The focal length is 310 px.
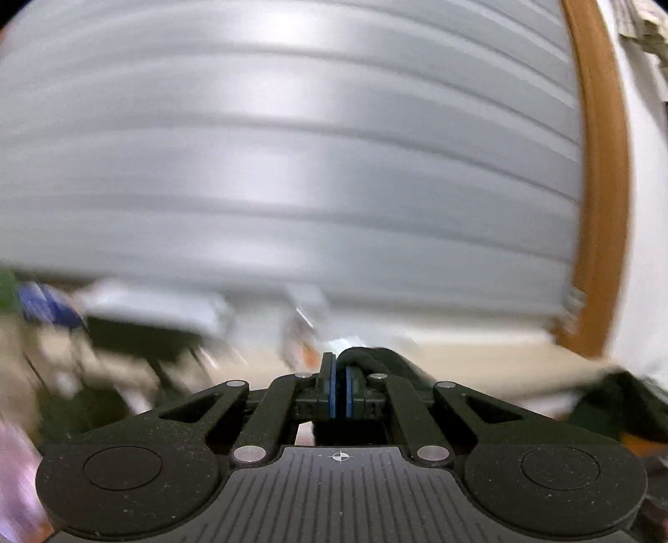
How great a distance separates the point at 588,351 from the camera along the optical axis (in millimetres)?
446

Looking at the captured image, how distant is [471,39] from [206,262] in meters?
0.528

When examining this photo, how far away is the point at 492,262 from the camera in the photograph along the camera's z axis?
0.455 m

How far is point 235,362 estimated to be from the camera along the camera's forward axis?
0.318 m

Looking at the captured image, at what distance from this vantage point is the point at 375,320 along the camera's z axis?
44.7 centimetres

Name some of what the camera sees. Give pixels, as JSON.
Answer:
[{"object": "dark cloth", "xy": [368, 359]}]

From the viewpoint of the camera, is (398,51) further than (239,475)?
Yes

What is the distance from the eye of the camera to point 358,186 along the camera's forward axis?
39.6 centimetres

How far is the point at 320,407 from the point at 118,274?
1.321 feet

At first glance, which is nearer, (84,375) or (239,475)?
(239,475)

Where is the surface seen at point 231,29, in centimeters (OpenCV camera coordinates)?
(-15.2, -35.1, 31.2)

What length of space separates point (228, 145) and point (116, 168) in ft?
0.549

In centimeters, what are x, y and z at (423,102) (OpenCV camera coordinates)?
(11.5, -25.2, 38.0)

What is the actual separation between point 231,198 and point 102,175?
0.206 metres

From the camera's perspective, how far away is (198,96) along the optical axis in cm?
33.2

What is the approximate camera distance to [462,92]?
383 mm

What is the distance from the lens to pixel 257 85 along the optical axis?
34.2 centimetres

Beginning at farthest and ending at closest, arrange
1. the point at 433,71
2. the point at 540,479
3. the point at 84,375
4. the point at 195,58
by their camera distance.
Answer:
the point at 433,71
the point at 195,58
the point at 84,375
the point at 540,479
